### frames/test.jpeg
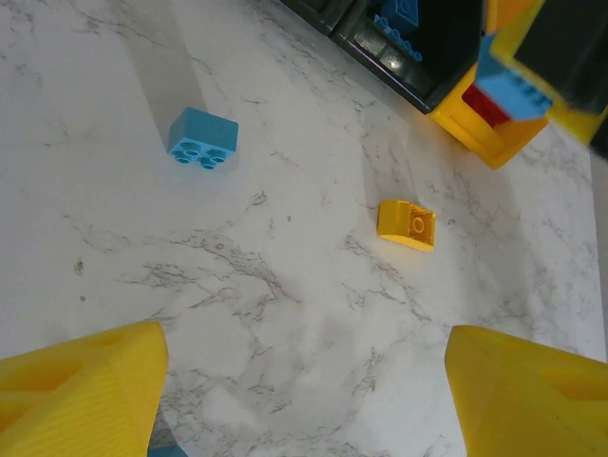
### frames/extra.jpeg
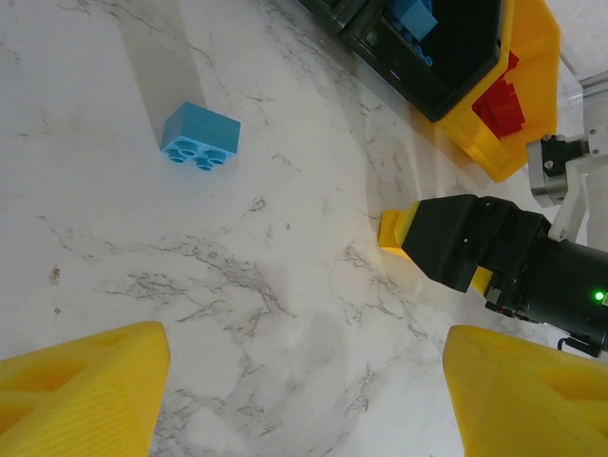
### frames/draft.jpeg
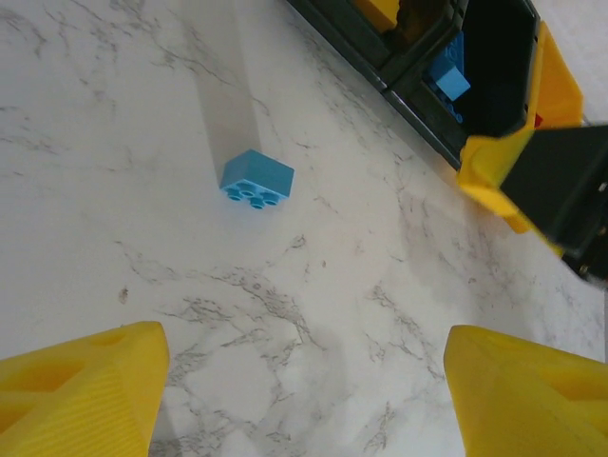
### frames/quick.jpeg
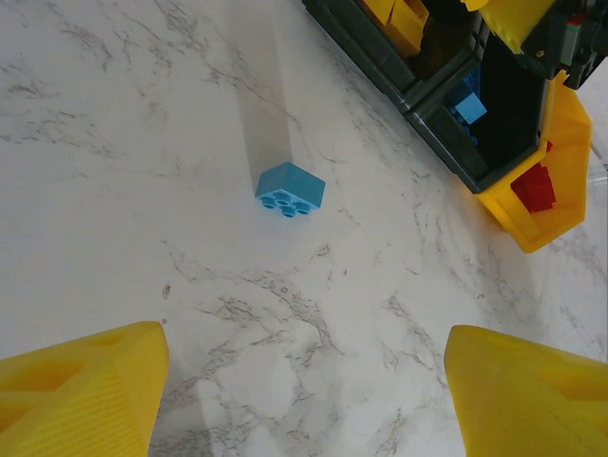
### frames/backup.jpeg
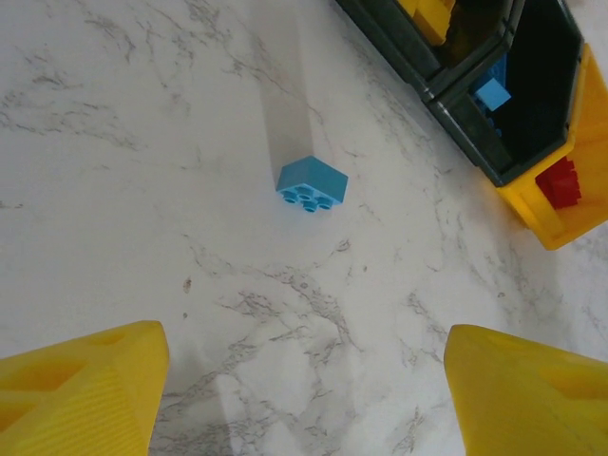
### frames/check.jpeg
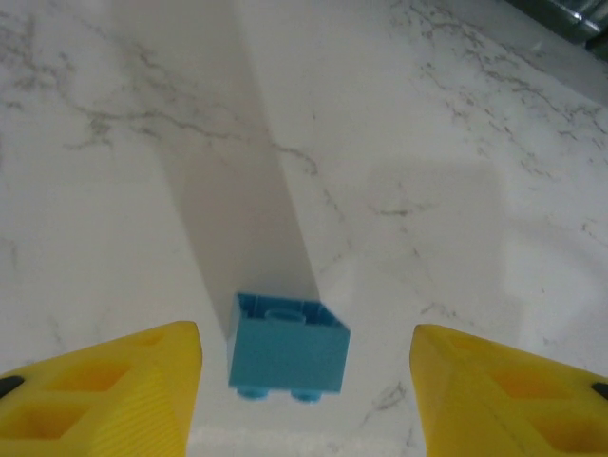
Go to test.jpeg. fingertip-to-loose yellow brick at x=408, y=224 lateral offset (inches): right by 3.3
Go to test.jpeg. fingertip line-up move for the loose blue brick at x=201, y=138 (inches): left by 2.3, up by 0.5
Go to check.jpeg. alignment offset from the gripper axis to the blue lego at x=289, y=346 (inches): left by 0.2, down by 0.2
